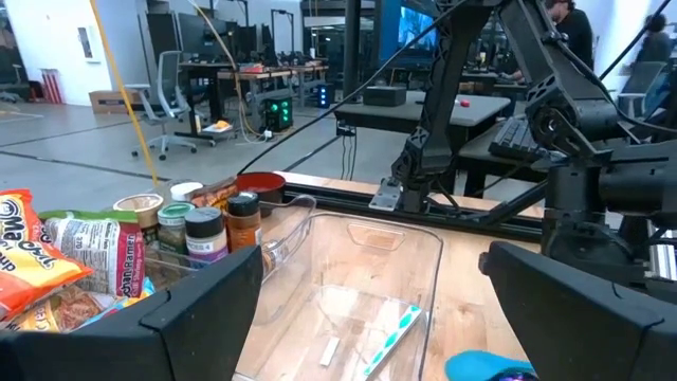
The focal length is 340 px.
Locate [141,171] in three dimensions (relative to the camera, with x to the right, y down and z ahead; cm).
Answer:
(-195.2, -21.5, 332.0)

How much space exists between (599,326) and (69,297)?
39.3 cm

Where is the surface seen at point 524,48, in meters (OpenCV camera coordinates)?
(0.210, -0.167, 0.389)

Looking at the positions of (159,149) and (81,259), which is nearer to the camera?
(81,259)

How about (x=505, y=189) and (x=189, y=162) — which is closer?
(x=505, y=189)

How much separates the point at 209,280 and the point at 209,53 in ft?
15.752

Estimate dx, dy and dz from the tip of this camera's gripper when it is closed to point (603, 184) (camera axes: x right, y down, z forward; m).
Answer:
(0.236, -0.028, 0.209)

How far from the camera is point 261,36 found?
481.8 cm

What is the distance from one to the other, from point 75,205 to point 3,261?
9.759ft

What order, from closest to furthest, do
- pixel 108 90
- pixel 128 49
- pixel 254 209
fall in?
pixel 254 209 < pixel 128 49 < pixel 108 90

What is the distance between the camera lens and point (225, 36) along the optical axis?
430.3 cm

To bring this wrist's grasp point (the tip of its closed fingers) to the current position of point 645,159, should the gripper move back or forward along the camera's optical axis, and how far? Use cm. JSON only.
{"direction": "forward", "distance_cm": 18.7}

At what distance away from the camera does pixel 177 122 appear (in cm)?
460.0

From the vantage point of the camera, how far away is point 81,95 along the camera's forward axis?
232.18 inches

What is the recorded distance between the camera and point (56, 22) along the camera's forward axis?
546.5cm

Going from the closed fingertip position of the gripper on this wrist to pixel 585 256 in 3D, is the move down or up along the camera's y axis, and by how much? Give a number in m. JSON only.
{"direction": "down", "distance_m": 0.038}

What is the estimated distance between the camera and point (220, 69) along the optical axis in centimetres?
415.6

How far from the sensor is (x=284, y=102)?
482.3cm

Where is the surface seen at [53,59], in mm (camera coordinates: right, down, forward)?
(-4858, -2264, 5718)

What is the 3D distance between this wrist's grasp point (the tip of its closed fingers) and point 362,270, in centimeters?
41.5

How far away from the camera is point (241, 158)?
378.6 centimetres

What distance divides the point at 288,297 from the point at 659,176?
406 millimetres

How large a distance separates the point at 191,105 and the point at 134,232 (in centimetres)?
417.3

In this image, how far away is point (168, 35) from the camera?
3.925m

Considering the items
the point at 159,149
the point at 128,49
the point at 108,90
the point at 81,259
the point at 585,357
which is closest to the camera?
the point at 585,357

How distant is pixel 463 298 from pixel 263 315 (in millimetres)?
262

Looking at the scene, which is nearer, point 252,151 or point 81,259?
point 81,259
